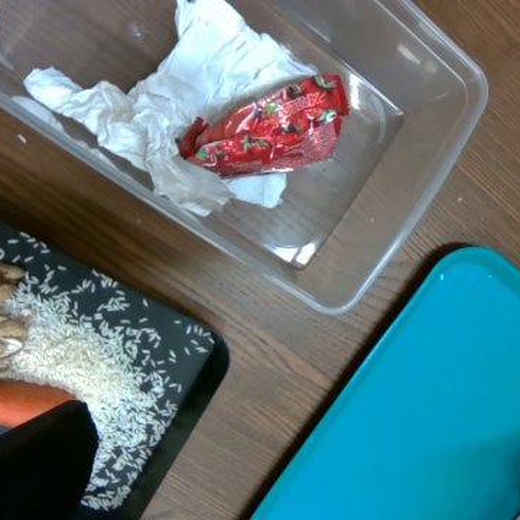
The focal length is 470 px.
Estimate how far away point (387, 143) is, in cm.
38.8
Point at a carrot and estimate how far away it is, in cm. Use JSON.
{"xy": [5, 403], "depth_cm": 32.0}
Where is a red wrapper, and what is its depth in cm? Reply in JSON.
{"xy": [278, 136], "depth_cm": 30.8}
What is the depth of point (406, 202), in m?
0.306
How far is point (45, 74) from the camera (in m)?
0.313
